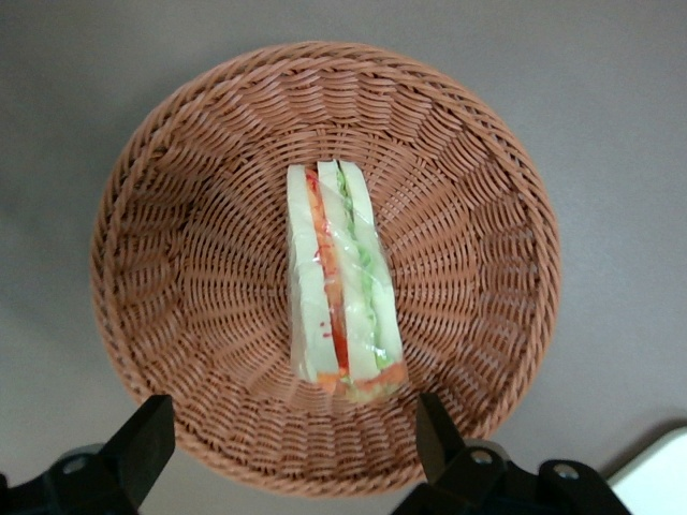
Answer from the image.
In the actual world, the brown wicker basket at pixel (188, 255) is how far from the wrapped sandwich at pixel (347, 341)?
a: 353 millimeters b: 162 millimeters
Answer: b
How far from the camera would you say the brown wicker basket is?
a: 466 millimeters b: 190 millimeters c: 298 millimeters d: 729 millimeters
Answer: c
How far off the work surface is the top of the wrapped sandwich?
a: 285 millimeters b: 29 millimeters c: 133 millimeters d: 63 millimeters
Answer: c
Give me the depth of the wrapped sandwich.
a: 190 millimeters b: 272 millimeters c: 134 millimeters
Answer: a
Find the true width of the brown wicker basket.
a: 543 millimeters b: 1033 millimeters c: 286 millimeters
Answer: c
